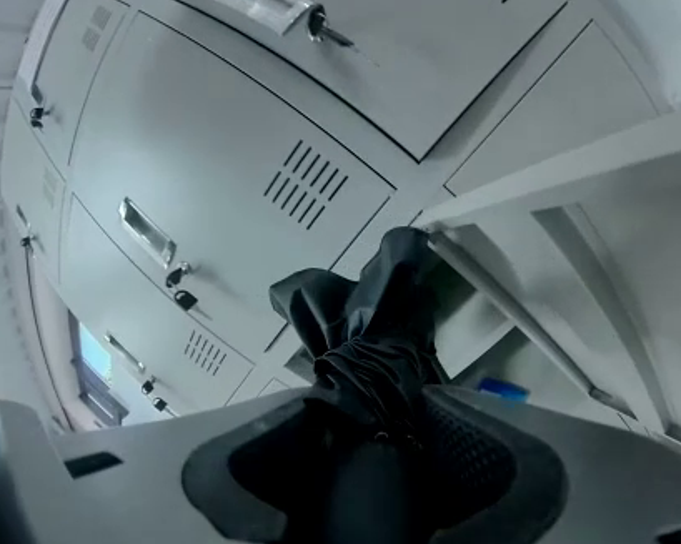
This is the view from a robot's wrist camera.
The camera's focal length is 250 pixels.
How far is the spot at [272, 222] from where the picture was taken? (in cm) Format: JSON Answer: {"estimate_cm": 28.7}
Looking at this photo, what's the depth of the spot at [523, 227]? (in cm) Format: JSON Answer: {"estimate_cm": 11.0}
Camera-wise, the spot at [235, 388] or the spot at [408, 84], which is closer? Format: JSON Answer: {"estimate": "spot at [408, 84]"}
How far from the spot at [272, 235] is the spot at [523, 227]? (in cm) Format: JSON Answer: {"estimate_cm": 25.5}
